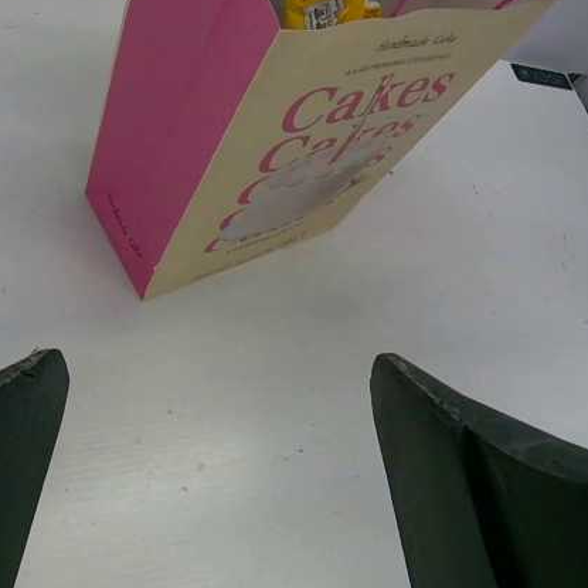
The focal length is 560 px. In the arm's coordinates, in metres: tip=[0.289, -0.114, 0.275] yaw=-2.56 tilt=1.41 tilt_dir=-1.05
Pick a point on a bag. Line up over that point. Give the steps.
Bag: pixel (251, 129)
Where the gripper would land: (90, 509)
Gap right in the picture ≈ 0.032 m
Gap up in the picture ≈ 0.151 m
Picture right, in the arm's axes = (cos(yaw), sin(yaw)) = (cos(-2.56), sin(-2.56)) = (-0.836, -0.549)
Picture up, in the arm's axes = (-sin(yaw), cos(yaw)) = (0.549, -0.836)
Move = gap right × picture right + gap up × picture up = 0.032 × (-0.836, -0.549) + 0.151 × (0.549, -0.836) = (0.056, -0.144) m
New position = tip + move = (0.289, -0.114) + (0.056, -0.144) = (0.345, -0.258) m
Length of the move = √(0.056² + (-0.144)²) = 0.155 m
Lined up already (within 0.02 m)? 0.155 ≥ 0.02, so no
